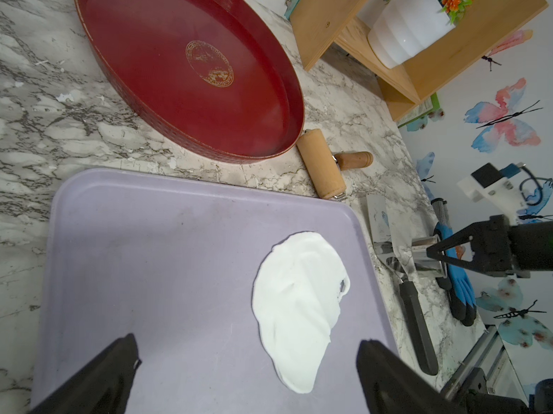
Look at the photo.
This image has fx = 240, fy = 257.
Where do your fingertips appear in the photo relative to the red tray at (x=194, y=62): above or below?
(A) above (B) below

B

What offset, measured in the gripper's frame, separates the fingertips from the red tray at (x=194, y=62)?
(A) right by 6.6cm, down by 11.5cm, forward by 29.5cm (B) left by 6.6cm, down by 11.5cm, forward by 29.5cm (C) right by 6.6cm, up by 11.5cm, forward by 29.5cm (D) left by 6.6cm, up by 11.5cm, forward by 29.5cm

D

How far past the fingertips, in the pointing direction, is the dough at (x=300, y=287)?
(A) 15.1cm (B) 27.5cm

A

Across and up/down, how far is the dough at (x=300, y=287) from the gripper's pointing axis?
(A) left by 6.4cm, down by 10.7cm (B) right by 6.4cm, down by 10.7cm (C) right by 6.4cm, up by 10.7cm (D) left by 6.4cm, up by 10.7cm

B

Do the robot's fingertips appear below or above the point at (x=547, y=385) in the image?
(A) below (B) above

B

